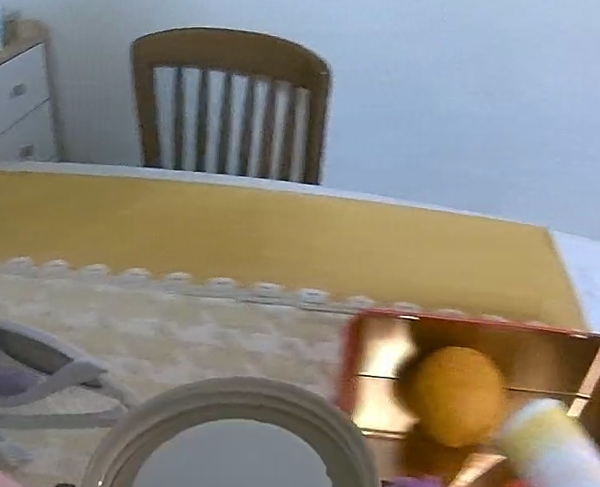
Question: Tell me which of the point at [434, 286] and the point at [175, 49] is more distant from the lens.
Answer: the point at [175, 49]

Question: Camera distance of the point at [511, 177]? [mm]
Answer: ~1288 mm

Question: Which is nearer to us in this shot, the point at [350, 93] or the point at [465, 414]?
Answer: the point at [465, 414]

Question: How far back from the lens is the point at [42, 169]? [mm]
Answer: ~637 mm

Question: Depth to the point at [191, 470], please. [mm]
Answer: ~130 mm

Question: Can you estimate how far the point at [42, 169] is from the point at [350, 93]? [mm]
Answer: ~745 mm

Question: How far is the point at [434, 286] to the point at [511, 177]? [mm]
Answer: ~894 mm

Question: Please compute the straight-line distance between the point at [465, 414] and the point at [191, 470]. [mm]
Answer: ~215 mm

